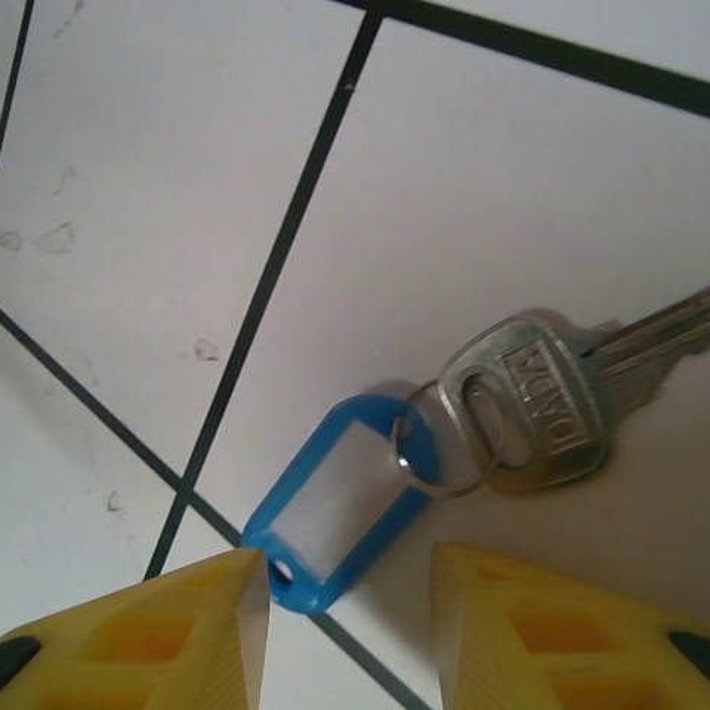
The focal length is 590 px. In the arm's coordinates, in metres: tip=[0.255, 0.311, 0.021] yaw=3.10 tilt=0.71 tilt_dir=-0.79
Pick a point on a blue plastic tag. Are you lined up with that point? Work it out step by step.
Blue plastic tag: at (336, 505)
Spot straight below the gripper: (371, 562)
Error right in the image ≈ -0.007 m
Error up in the image ≈ 0.009 m
Image right, in the arm's axes = (cos(yaw), sin(yaw)) = (cos(3.10), sin(3.10)) = (-0.999, 0.042)
Image up, in the arm's axes = (-sin(yaw), cos(yaw)) = (-0.042, -0.999)
Move = error right * image right + error up * image up = -0.007 * (-0.999, 0.042) + 0.009 * (-0.042, -0.999) = (0.007, -0.009) m
Goal = tip + move = (0.255, 0.311) + (0.007, -0.009) = (0.262, 0.302) m
Distance to move = sqrt(0.007^2 + (-0.009)^2) = 0.011 m
Lined up (within 0.02 m)? 0.011 < 0.02, so yes
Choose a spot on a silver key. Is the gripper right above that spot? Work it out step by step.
Silver key: at (528, 401)
Spot straight below the gripper: (371, 562)
Error right in the image ≈ 0.027 m
Error up in the image ≈ 0.028 m
Image right, in the arm's axes = (cos(yaw), sin(yaw)) = (cos(3.10), sin(3.10)) = (-0.999, 0.042)
Image up, in the arm's axes = (-sin(yaw), cos(yaw)) = (-0.042, -0.999)
Move = error right * image right + error up * image up = 0.027 * (-0.999, 0.042) + 0.028 * (-0.042, -0.999) = (-0.028, -0.027) m
Goal = tip + move = (0.255, 0.311) + (-0.028, -0.027) = (0.227, 0.284) m
Distance to move = sqrt((-0.028)^2 + (-0.027)^2) = 0.039 m
Lined up (within 0.02 m)? 0.039 >= 0.02, so no
